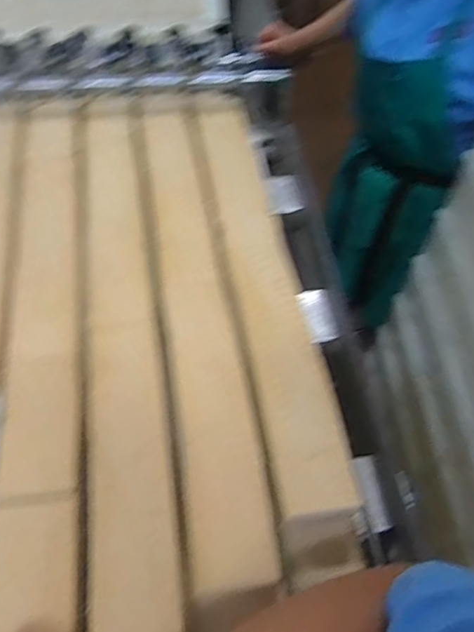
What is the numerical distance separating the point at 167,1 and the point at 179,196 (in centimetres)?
71.8

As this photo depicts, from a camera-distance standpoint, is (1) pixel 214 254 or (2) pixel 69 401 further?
(1) pixel 214 254

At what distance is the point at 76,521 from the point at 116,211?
1.311ft

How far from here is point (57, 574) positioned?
1.460 feet

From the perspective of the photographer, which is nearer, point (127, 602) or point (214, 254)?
point (127, 602)

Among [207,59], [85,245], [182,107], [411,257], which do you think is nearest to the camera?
[85,245]

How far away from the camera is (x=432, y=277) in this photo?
106.3 centimetres

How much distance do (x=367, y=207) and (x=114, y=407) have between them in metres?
0.829

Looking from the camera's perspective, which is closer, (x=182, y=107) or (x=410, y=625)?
(x=410, y=625)

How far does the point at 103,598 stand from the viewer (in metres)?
0.440

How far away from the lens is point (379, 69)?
3.066 feet

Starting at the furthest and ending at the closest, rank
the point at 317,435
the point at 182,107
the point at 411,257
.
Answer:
the point at 411,257 > the point at 182,107 > the point at 317,435

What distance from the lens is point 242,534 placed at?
483mm

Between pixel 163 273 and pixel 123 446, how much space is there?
0.742 ft

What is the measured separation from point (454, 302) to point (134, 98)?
66.7 centimetres

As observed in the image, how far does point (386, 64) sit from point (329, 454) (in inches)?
28.25

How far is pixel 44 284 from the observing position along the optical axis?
24.49 inches

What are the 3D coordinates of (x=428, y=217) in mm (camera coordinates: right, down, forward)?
(402, -206, 1100)

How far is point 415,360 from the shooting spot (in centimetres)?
115.0

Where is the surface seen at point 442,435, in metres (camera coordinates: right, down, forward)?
(0.400, 0.234, 1.026)

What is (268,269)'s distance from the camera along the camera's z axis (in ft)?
2.150

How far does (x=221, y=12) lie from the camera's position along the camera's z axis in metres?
1.185

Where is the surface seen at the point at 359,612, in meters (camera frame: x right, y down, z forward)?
(0.107, 0.260, 0.461)
